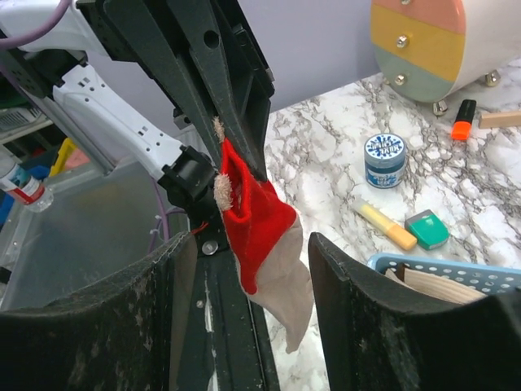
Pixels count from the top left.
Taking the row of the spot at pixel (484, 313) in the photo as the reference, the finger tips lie above it.
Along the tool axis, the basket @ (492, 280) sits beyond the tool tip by 7.5 cm.
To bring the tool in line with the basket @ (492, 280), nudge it right.
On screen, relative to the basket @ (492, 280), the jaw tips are higher.
